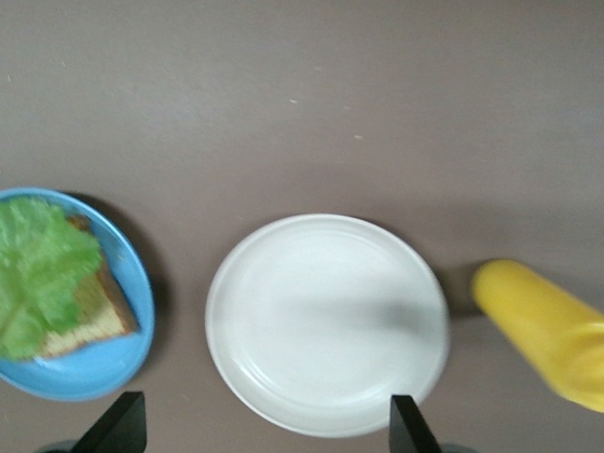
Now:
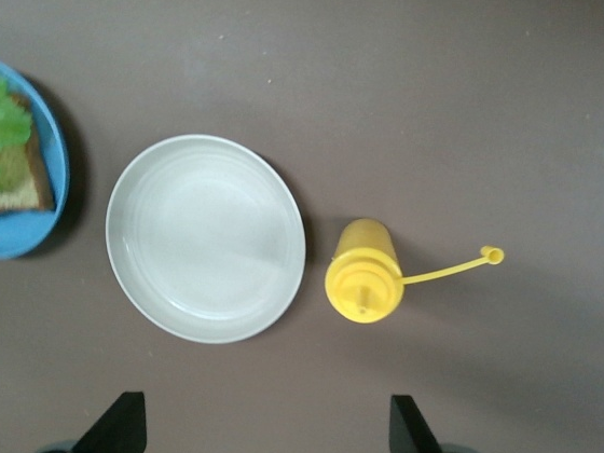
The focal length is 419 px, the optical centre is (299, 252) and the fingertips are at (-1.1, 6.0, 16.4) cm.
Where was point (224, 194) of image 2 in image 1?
[333, 270]
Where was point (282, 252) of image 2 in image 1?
[411, 317]
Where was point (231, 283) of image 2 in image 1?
[357, 362]
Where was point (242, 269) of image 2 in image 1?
[366, 344]
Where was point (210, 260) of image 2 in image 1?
[329, 343]
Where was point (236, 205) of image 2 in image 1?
[348, 278]
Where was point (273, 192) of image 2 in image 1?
[388, 255]
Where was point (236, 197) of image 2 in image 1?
[347, 270]
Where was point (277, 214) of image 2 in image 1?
[397, 277]
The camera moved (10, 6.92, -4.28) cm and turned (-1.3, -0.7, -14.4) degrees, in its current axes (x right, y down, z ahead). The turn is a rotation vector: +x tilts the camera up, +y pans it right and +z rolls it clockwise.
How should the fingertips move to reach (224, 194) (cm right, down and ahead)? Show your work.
Same point in image 1: (333, 270)
Lens distortion: small
With the camera's turn undone = (333, 270) rotated by (1.3, 0.7, 14.4) degrees = (334, 269)
Disparity in x = 334 - 224 = 110 px
Pixels from centre = 334 - 299 = 35 px
Depth = (focal length * move right - pixels from centre * move ahead) / disparity = (419 * 10 - 35 * (-4.28)) / 110 = (4190 - (-149.8)) / 110 = 4339.8 / 110 = 39.5 cm
Right of the camera = (x - centre x) * depth / focal length = (224 - 299) * 39.5 / 419 = -7.1 cm
Down from the camera = (y - centre y) * depth / focal length = (194 - 252) * 39.5 / 419 = -5.5 cm
Offset = (right, down, depth) - fingertips = (-7.1, -5.5, 39.5) - (-1.1, 6.0, 16.4) = (-6.0, -11.5, 23.1) cm
Would closing now pinch that exact spot? no
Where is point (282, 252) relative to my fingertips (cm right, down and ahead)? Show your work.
Same point in image 1: (411, 317)
Lens distortion: small
With the camera's turn undone = (411, 317) rotated by (1.3, 0.7, 14.4) degrees = (397, 334)
Disparity in x = 397 - 282 = 115 px
Pixels from centre = 397 - 299 = 98 px
Depth = (focal length * move right - pixels from centre * move ahead) / disparity = (419 * 10 - 98 * (-4.28)) / 115 = (4190 - (-419.44)) / 115 = 4609.44 / 115 = 40.1 cm
Right of the camera = (x - centre x) * depth / focal length = (282 - 299) * 40.1 / 419 = -1.6 cm
Down from the camera = (y - centre y) * depth / focal length = (252 - 252) * 40.1 / 419 = 0.0 cm
Offset = (right, down, depth) - fingertips = (-1.6, 0.0, 40.1) - (-1.1, 6.0, 16.4) = (-0.5, -6.0, 23.7) cm
Would closing now pinch that exact spot? no
